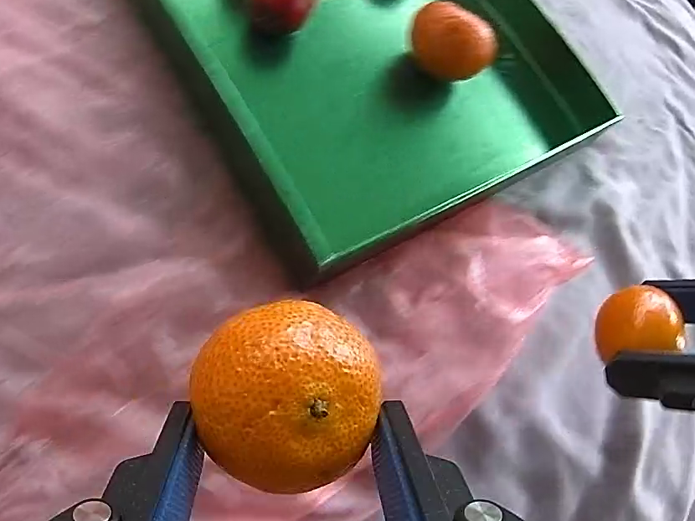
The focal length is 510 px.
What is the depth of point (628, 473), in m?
0.194
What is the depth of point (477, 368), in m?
0.189
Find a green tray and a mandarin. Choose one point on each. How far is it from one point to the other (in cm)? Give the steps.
Green tray: at (457, 208), depth ≈ 20.3 cm
Mandarin: at (285, 394), depth ≈ 10.2 cm
Difference across the image ≈ 8.9 cm
Depth difference = 20.3 − 10.2 = 10.1 cm
Straight-line distance = √(difference across the image² + depth difference²) = √(8.9² + 10.1²) = 13.5 cm
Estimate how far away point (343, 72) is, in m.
0.237
